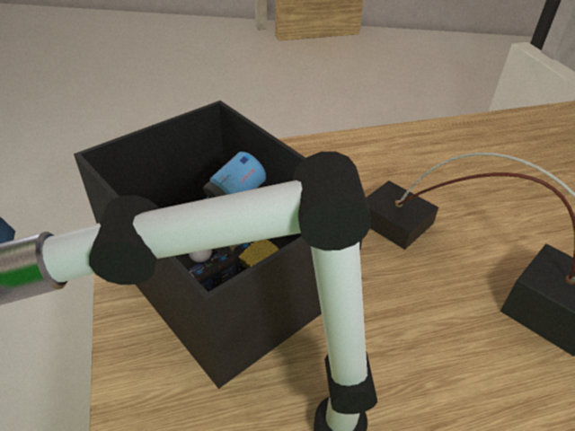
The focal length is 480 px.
Prompt: How far is the spot at pixel (225, 277) from me, looking through this camera in inches?
Response: approximately 33.9in

Prompt: How far is the jar located at (236, 176) from me, looking through this camera in inches?
Response: approximately 31.2in

Prompt: How far is the can located at (219, 268) from me, looking through this camera in inches?
Response: approximately 33.4in

Prompt: How far is the spot at pixel (386, 209) from me, looking through this camera in inches?
Response: approximately 38.5in

Prompt: How far is the spot at pixel (156, 87) from me, looking through this camera in inches?
Response: approximately 107.2in

Prompt: How far is the spot at pixel (307, 320) from me, looking through this camera in inches?
Response: approximately 32.2in

Prompt: Is the spot at pixel (150, 182) less than 50in away from where the picture was taken?
Response: yes

Prompt: How distant is the can located at (219, 268) from the spot at pixel (150, 182) in inches?
Response: approximately 9.2in

